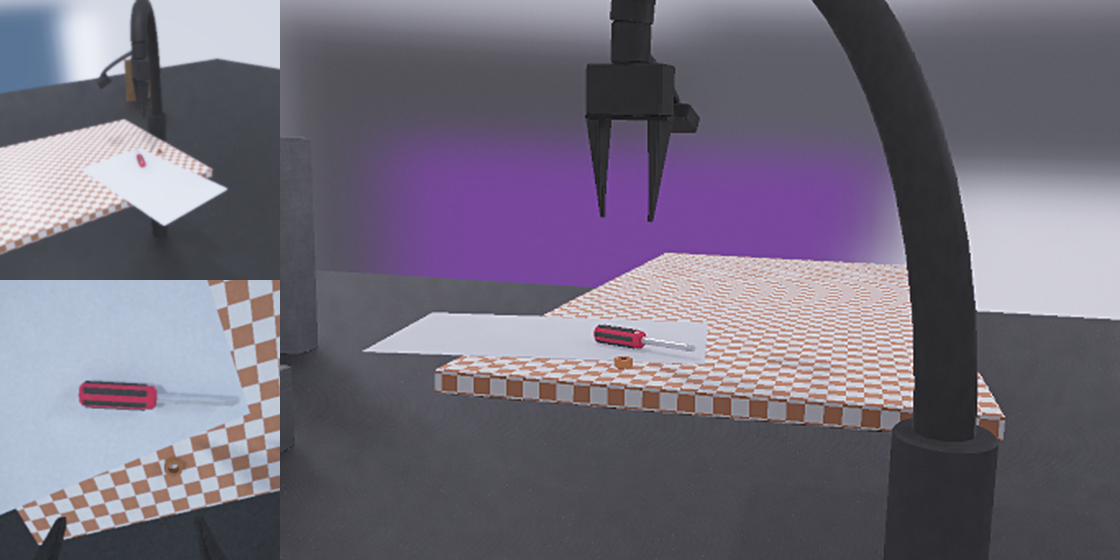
The surface at [102, 550] is at a depth of 52.2 in.
Looking at the nut seen at [176, 470] and the screwdriver seen at [138, 396], the camera sits closer to the screwdriver.
In the comparison between the surface at [162, 304] and the surface at [140, 443], the closer to the camera is the surface at [162, 304].
As for the surface at [37, 503] and the surface at [154, 373], the farther away is the surface at [37, 503].
Subtracting the depth of the surface at [113, 353] from that of the surface at [276, 510] gives 37.5 in.
A straight line from the nut seen at [176, 470] to the surface at [37, 503] would be 6.9 in long.
The vector from the screwdriver seen at [138, 396] to the surface at [276, 510] has a length of 47.2 in.
